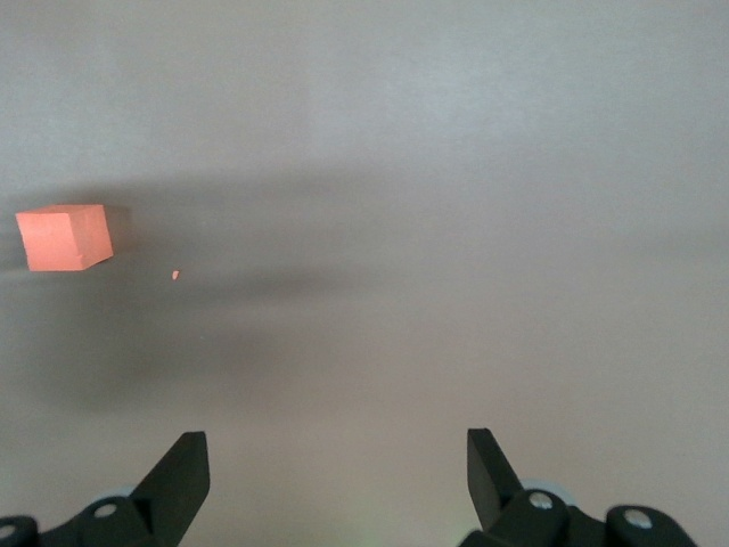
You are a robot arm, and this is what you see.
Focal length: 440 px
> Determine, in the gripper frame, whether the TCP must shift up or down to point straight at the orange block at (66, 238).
up
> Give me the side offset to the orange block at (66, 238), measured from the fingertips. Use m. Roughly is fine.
left by 0.30
